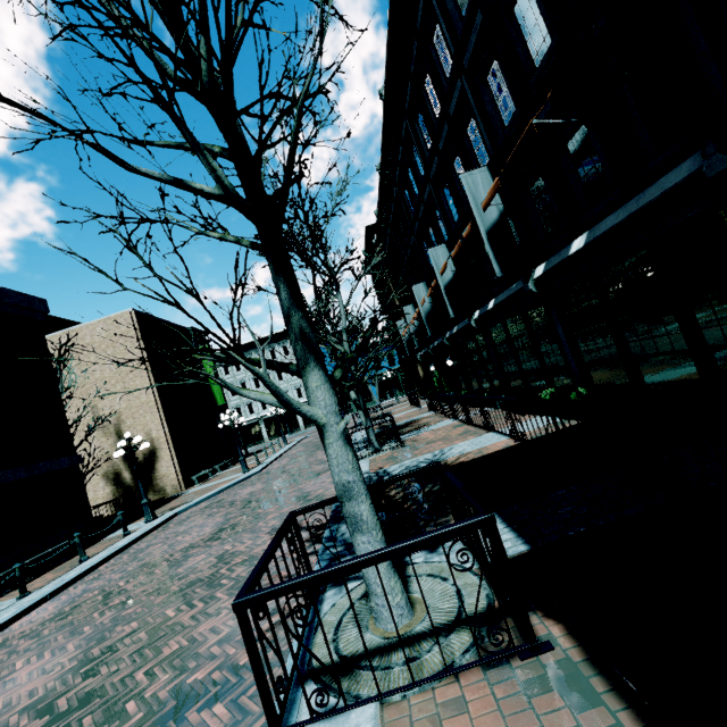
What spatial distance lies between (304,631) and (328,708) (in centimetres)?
102

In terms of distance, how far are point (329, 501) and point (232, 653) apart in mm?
1938

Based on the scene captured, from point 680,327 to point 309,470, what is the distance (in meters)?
12.6

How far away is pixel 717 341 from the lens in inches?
214

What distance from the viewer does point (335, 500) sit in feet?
15.2

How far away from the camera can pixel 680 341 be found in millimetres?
6039

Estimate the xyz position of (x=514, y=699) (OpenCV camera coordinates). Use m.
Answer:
(0.99, 2.21, 2.39)

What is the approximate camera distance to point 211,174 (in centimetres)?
352

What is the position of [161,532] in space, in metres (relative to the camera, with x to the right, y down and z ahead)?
(-6.86, 5.74, 12.37)

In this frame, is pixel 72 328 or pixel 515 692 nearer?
pixel 515 692

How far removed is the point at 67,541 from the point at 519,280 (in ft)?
56.0

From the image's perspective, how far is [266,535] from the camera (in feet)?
26.6

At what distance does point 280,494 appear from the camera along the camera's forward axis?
1205cm

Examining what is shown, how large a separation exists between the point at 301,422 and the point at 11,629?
40715mm

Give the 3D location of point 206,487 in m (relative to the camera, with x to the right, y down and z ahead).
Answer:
(-8.55, 6.76, 19.75)

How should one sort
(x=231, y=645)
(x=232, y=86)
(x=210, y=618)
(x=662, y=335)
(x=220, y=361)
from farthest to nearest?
(x=662, y=335), (x=210, y=618), (x=231, y=645), (x=220, y=361), (x=232, y=86)

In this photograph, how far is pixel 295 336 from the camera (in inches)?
151

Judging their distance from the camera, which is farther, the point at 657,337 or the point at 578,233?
the point at 578,233

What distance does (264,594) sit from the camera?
267 cm

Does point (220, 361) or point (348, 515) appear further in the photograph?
point (220, 361)

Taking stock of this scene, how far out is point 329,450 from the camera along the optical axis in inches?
142

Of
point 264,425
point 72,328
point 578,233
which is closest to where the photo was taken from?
point 578,233

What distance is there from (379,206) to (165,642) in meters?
23.5
